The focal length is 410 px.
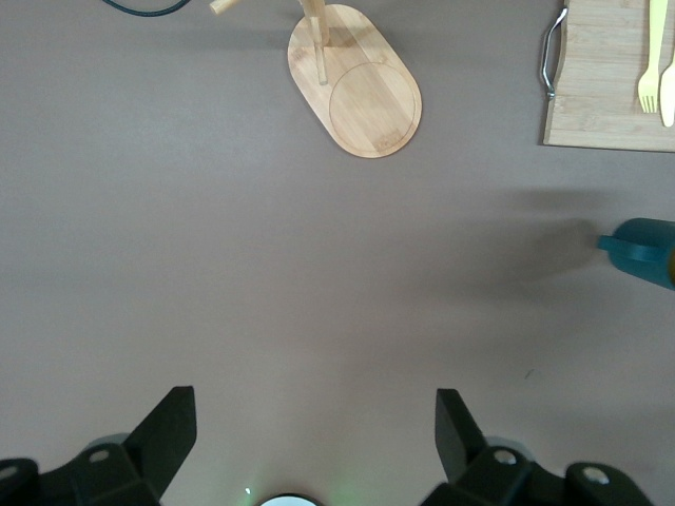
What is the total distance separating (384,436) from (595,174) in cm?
52.7

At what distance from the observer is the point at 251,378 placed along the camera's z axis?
66.7cm

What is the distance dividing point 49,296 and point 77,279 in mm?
57

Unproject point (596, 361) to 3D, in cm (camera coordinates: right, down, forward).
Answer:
(41.1, 16.7, 65.2)

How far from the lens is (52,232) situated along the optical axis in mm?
621

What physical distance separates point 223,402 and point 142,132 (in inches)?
17.36

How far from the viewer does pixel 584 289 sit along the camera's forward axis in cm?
62.8

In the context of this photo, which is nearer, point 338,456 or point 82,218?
point 82,218

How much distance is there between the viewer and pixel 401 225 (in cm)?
61.1

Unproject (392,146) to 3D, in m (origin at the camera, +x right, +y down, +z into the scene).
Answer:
(0.074, -0.158, 0.578)

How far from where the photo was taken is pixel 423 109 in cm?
57.7

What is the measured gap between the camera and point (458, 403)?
0.138 m

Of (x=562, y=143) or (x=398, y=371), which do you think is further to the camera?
(x=398, y=371)

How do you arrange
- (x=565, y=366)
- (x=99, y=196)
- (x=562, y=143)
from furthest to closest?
(x=565, y=366) > (x=99, y=196) > (x=562, y=143)

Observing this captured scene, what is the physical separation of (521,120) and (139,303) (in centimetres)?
63.7

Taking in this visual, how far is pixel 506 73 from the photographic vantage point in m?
0.565

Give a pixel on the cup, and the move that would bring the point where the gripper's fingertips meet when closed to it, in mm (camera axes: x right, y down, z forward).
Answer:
(645, 252), offset (394, -69, 345)

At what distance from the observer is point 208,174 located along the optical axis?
1.970ft
